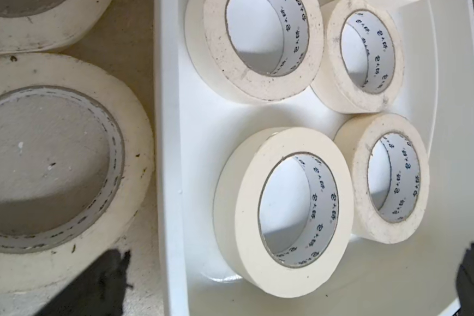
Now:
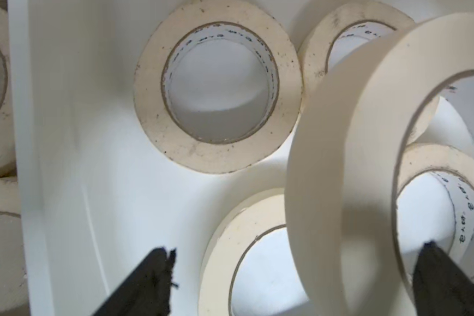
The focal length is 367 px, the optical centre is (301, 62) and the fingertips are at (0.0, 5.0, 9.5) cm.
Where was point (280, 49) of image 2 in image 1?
[312, 12]
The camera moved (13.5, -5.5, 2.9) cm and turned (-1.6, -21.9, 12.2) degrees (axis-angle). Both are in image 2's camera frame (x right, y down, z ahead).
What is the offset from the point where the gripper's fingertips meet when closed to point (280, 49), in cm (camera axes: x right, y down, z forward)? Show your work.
Same point in image 1: (312, 12)
Lens distortion: small
Corrected for the turn = (312, 12) rotated by (1.6, 21.9, -12.2) degrees = (447, -20)
Shift in x = 447 − 280 = 167 px
Pixels from centre = 447 − 301 = 146 px
Depth = (focal length × move right − pixels from centre × move ahead) / shift = (367 × 13.5 − 146 × 2.9) / 167 = (4954.5 − 423.4) / 167 = 4531.1 / 167 = 27.1 cm
Right of the camera = (x − centre x) × depth / focal length = (280 − 301) × 27.1 / 367 = -1.6 cm
Down from the camera = (y − centre y) × depth / focal length = (49 − 62) × 27.1 / 367 = -1.0 cm
From the fingertips = (right, down, depth) − fingertips = (-1.6, -1.0, 27.1) − (0.0, 5.0, 9.5) = (-1.6, -6.0, 17.6) cm
Would closing now pinch that exact spot? no
